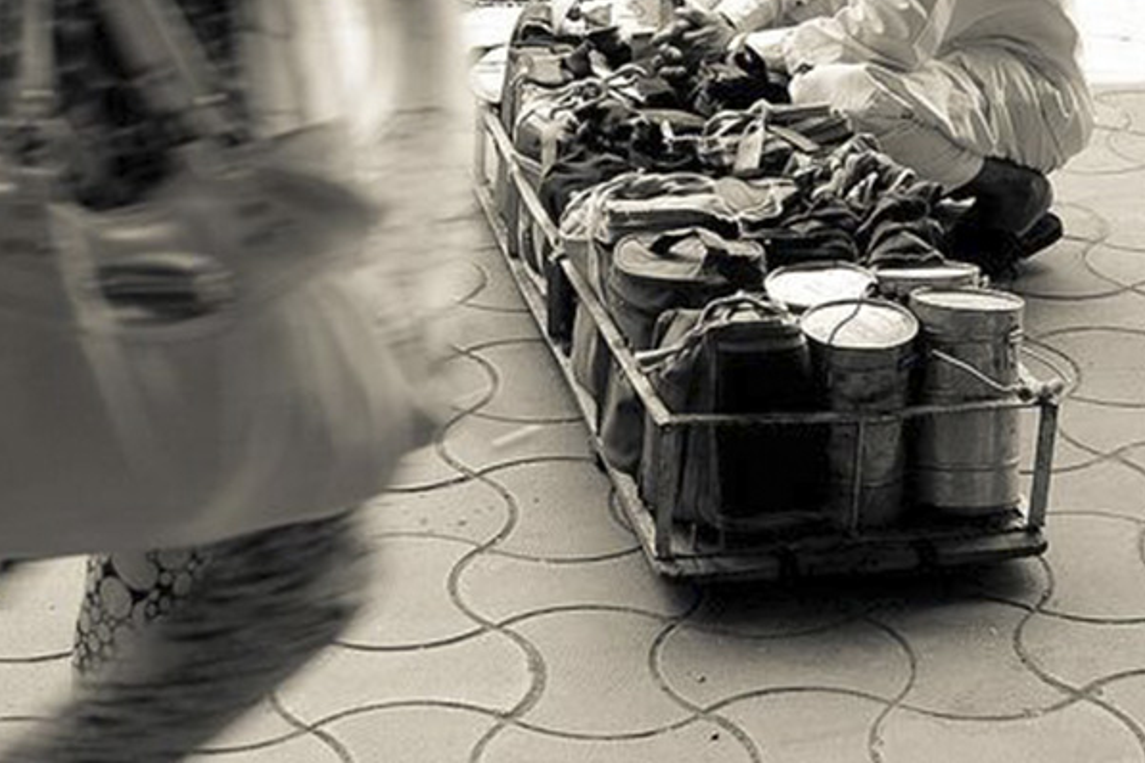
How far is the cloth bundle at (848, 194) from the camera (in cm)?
359.4
